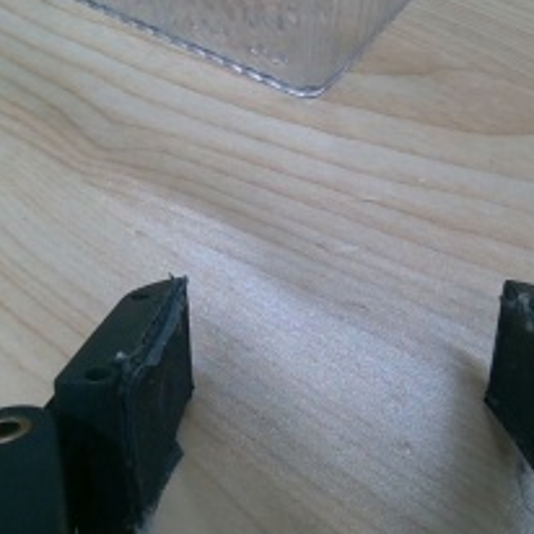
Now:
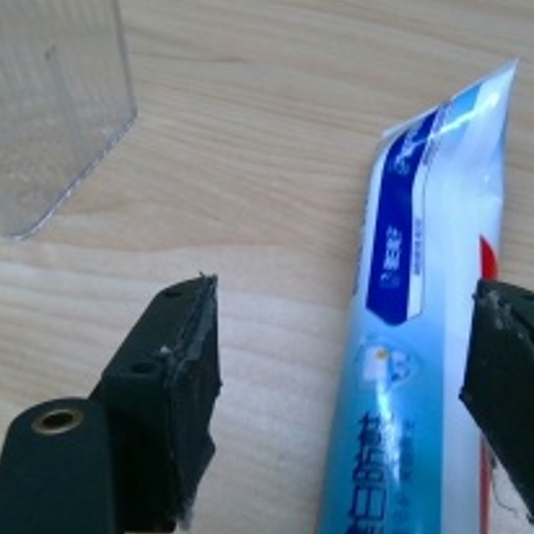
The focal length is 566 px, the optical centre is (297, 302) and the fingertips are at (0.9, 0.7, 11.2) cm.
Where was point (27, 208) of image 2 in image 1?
[315, 61]
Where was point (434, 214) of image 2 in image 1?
out of view
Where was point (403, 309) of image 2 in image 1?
out of view
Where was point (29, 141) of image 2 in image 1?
out of view
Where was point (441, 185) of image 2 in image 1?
out of view
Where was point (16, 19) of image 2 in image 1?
out of view
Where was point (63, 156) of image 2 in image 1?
[357, 4]
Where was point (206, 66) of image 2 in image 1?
out of view
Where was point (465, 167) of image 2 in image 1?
out of view
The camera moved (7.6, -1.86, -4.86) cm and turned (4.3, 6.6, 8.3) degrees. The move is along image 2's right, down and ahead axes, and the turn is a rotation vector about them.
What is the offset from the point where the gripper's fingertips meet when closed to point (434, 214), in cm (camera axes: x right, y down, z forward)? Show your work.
Match in image 1: out of view, so can't triangulate
Depth by eye ≈ 16.9 cm
Right of the camera = (x - centre x) * depth / focal length = (434 - 297) * 16.9 / 566 = 4.1 cm
Down from the camera = (y - centre y) * depth / focal length = (214 - 302) * 16.9 / 566 = -2.6 cm
From the fingertips = (right, down, depth) - fingertips = (4.1, -2.6, 16.9) - (0.9, 0.7, 11.2) = (3.2, -3.3, 5.7) cm
Between the fingers? no
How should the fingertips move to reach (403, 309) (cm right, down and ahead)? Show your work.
Match in image 1: out of view, so can't triangulate
Depth by eye ≈ 14.2 cm
Right of the camera = (x - centre x) * depth / focal length = (403 - 297) * 14.2 / 566 = 2.7 cm
Down from the camera = (y - centre y) * depth / focal length = (309 - 302) * 14.2 / 566 = 0.2 cm
From the fingertips = (right, down, depth) - fingertips = (2.7, 0.2, 14.2) - (0.9, 0.7, 11.2) = (1.8, -0.5, 3.0) cm
Between the fingers? no
